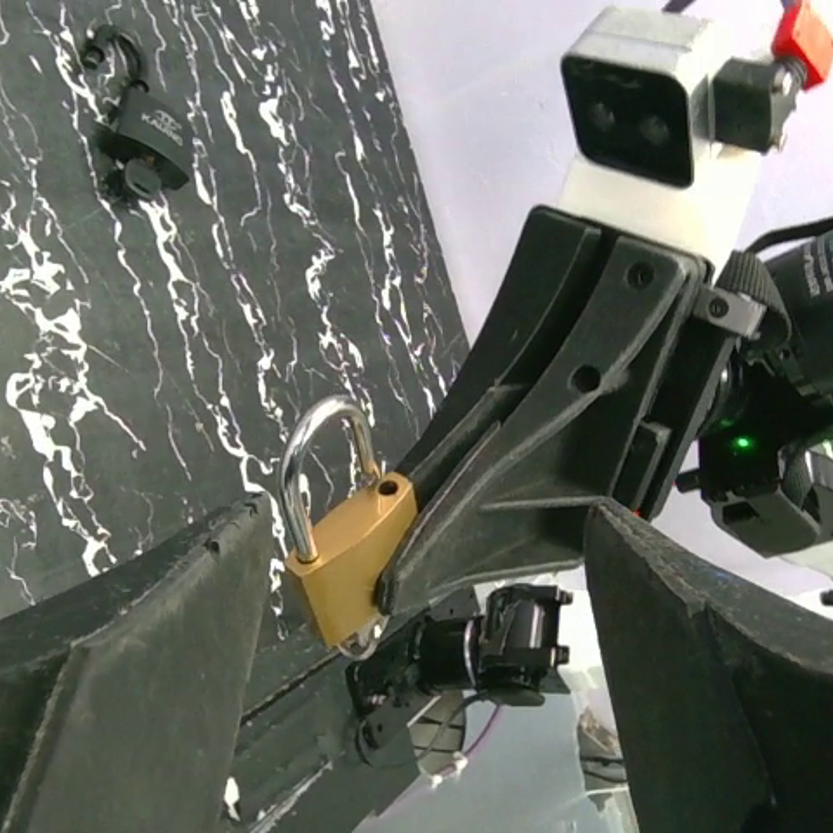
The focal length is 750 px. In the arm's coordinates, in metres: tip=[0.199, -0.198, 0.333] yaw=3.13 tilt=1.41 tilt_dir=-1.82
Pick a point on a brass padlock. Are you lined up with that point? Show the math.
Brass padlock: at (344, 547)
Going straight down, the gripper lands at: (299, 537)
Error right in the image ≈ 0.011 m
Error up in the image ≈ -0.001 m
Image right, in the arm's axes = (cos(yaw), sin(yaw)) = (cos(3.13), sin(3.13)) = (-1.000, 0.012)
Image up, in the arm's axes = (-sin(yaw), cos(yaw)) = (-0.012, -1.000)
Move = error right · image right + error up · image up = 0.011 · (-1.000, 0.012) + (-0.001) · (-0.012, -1.000) = (-0.011, 0.001) m
Goal = tip + move = (0.199, -0.198) + (-0.011, 0.001) = (0.188, -0.197) m
Distance to move = √((-0.011)² + 0.001²) = 0.011 m
Lined up (within 0.02 m)? 0.011 < 0.02, so yes
